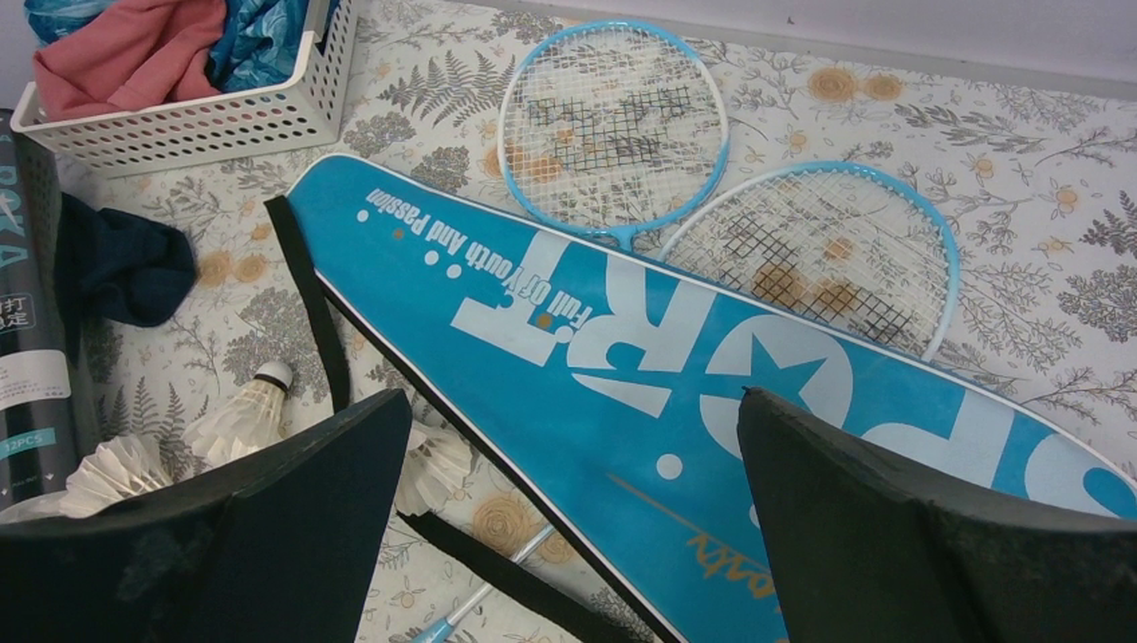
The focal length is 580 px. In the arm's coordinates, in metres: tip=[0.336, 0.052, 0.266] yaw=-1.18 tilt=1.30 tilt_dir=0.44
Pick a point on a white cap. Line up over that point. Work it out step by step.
White cap: pixel (274, 369)
Where the gripper would land: (636, 508)
Error right in the picture ≈ -0.280 m
Error up in the picture ≈ 0.112 m
Picture right, in the arm's axes = (cos(yaw), sin(yaw)) = (cos(-1.18), sin(-1.18)) = (0.381, -0.925)
Picture up, in the arm's axes = (-sin(yaw), cos(yaw)) = (0.925, 0.381)
Move = error right × picture right + error up × picture up = -0.280 × (0.381, -0.925) + 0.112 × (0.925, 0.381) = (-0.003, 0.302) m
Target = tip + move = (0.336, 0.052) + (-0.003, 0.302) = (0.333, 0.354) m
Length of the move = √((-0.003)² + 0.302²) = 0.302 m
Lined up before the move (within 0.02 m)? 0.302 ≥ 0.02, so no
